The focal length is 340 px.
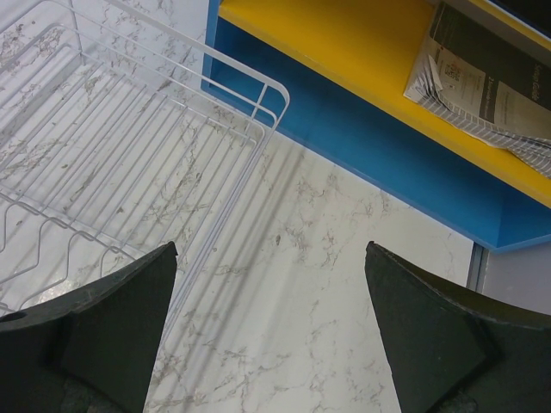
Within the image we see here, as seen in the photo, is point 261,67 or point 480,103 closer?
point 480,103

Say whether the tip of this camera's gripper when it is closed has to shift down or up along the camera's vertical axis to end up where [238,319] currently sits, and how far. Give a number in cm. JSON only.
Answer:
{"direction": "down", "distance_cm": 10.8}

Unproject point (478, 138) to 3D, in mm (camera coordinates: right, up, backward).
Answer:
(233, 78, -381)

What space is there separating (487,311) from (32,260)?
16.17 inches

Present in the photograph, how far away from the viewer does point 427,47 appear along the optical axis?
394 millimetres

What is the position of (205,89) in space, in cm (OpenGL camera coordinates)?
(-9.7, 16.6, -47.2)

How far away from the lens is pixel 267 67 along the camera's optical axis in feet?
1.65

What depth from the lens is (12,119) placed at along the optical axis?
15.55 inches

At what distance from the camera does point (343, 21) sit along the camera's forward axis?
0.39 metres

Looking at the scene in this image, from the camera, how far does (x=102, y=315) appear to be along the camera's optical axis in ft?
0.28

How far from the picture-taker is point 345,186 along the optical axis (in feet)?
1.58

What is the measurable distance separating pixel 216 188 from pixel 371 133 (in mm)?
252

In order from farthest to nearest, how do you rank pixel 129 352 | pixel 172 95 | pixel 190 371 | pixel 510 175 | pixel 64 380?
pixel 172 95, pixel 510 175, pixel 190 371, pixel 129 352, pixel 64 380

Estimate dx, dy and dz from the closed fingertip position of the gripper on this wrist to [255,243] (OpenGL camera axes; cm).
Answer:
(-2.2, -2.5, -27.1)

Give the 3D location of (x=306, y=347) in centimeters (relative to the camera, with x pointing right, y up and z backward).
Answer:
(3.7, -16.4, -39.3)

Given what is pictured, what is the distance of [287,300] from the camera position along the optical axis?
1.331ft

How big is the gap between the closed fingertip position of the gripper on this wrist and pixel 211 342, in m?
0.26

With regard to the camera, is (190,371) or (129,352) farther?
(190,371)

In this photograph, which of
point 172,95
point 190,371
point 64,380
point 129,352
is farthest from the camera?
point 172,95

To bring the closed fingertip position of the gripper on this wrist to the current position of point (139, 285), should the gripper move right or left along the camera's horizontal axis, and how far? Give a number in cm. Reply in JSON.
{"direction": "left", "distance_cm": 4.3}

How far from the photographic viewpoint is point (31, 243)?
0.36 m

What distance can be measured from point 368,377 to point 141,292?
371mm

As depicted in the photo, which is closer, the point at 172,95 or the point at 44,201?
the point at 44,201

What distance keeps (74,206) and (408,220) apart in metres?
0.44

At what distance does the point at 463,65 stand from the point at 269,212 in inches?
11.70

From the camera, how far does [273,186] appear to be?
45.3 cm

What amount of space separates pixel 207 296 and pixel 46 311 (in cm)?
31.4
